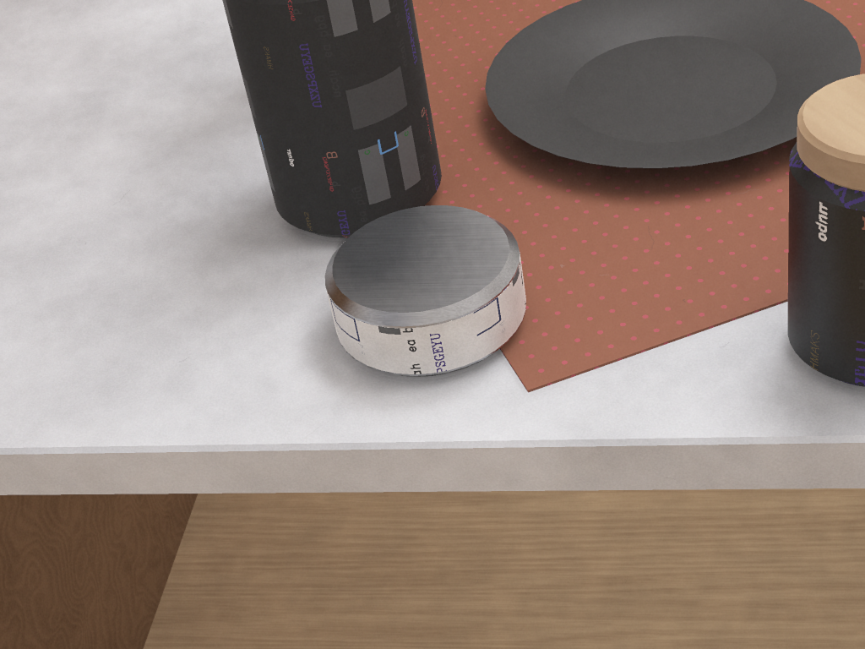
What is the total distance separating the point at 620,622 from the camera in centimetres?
147.0

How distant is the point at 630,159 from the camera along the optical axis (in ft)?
2.25

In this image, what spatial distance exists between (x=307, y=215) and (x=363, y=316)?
4.39 inches

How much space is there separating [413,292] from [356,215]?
0.10 metres

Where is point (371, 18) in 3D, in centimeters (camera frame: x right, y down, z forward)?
(-2.7, -13.4, 62.6)

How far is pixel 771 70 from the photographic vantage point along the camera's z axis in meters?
0.75

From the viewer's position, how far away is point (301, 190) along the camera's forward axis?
0.68m

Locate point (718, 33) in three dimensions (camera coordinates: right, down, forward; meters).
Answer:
(0.158, -0.160, 0.788)

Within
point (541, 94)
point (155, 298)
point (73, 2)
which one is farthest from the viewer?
point (73, 2)

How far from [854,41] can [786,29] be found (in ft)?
0.14

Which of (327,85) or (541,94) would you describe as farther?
(541,94)

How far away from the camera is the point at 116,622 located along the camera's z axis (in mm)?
1469

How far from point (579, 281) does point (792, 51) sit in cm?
20.8

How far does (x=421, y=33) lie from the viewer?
2.794ft

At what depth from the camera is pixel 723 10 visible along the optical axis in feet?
2.61

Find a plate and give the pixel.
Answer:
(666, 78)

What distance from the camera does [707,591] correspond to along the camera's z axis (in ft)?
4.87

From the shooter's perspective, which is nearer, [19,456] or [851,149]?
[851,149]
